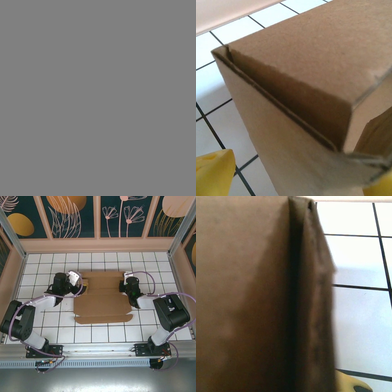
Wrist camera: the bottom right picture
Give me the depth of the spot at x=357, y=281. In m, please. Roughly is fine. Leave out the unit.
0.23

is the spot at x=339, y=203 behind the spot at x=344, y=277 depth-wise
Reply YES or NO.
YES

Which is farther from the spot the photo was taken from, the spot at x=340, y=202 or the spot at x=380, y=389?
spot at x=340, y=202

